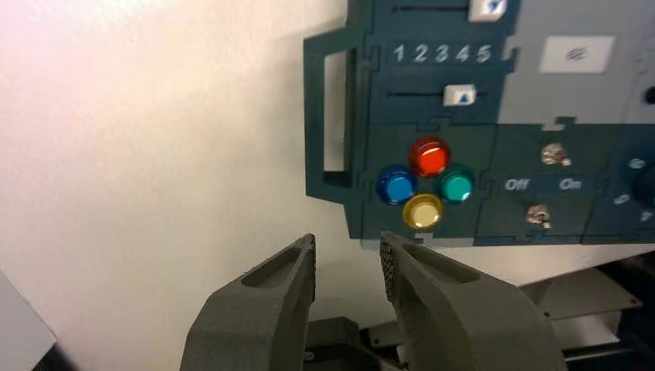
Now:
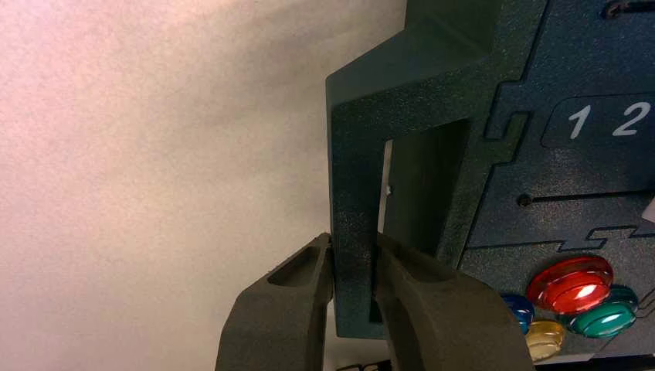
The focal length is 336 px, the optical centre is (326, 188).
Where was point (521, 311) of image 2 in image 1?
[406, 175]
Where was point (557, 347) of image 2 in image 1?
[437, 215]
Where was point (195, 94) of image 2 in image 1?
[238, 75]
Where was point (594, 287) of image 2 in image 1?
[436, 150]
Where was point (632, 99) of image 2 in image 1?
[419, 42]
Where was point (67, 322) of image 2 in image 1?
[113, 253]
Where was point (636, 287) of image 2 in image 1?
[470, 166]
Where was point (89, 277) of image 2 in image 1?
[142, 208]
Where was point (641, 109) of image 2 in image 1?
[424, 47]
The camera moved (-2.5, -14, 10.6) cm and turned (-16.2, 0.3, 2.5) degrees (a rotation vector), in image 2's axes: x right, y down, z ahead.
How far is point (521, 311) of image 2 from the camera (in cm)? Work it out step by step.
Same point in image 1: (406, 175)
Lens distortion: small
Without the rotation = (406, 175) rotated by (16.2, -0.3, -2.5) degrees = (406, 72)
Shift in y = 72 - 311 = -239 px
Pixels from centre = 72 - 188 = -116 px
Depth = (focal length * move down - pixels from centre * move ahead) / shift = (336 * (-14) - (-116) * 10.6) / (-239) = (-4704 - (-1229.6)) / (-239) = -3474.4 / (-239) = 14.5 cm
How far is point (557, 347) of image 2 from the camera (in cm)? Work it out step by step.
Same point in image 1: (437, 215)
Lens distortion: small
Without the rotation = (437, 215) rotated by (16.2, -0.3, -2.5) degrees = (436, 114)
Shift in y = 114 - 347 = -233 px
Pixels from centre = 114 - 188 = -74 px
Depth = (focal length * move down - pixels from centre * move ahead) / shift = (336 * (-14) - (-74) * 10.6) / (-233) = (-4704 - (-784.4)) / (-233) = -3919.6 / (-233) = 16.8 cm
